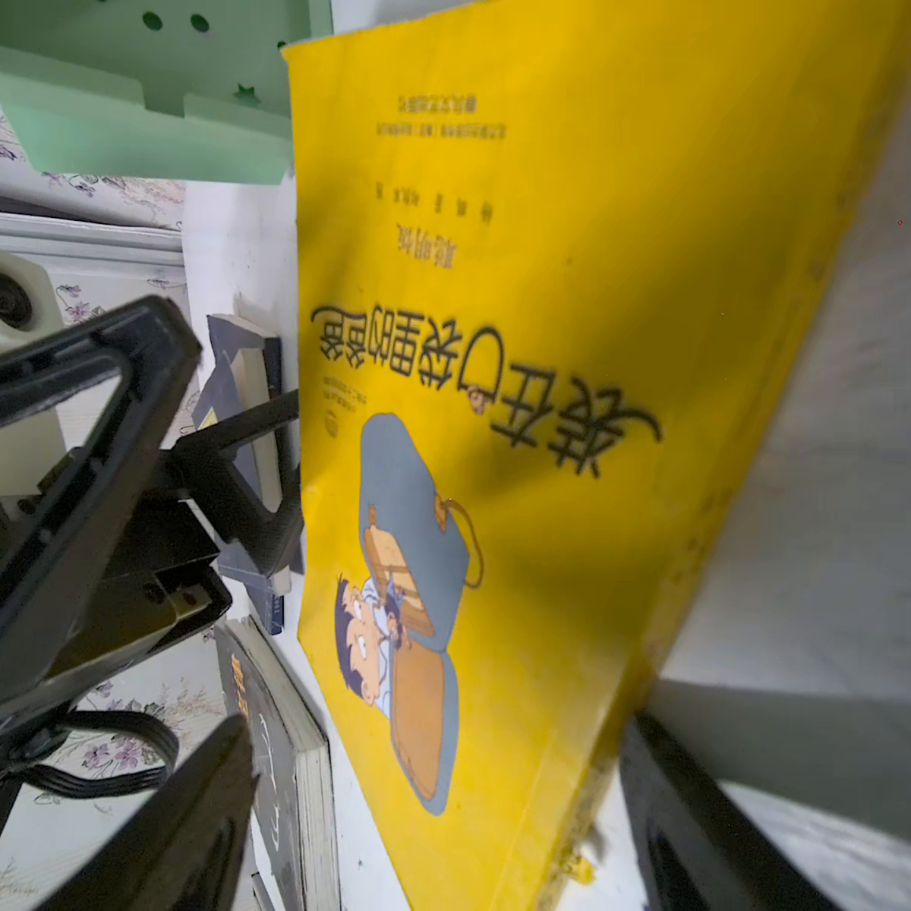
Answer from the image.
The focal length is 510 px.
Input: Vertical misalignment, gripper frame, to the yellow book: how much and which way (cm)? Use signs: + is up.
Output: 8.7
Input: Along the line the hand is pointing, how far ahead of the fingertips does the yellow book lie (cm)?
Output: 2.6
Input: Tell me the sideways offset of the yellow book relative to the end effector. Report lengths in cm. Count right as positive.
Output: 2.5
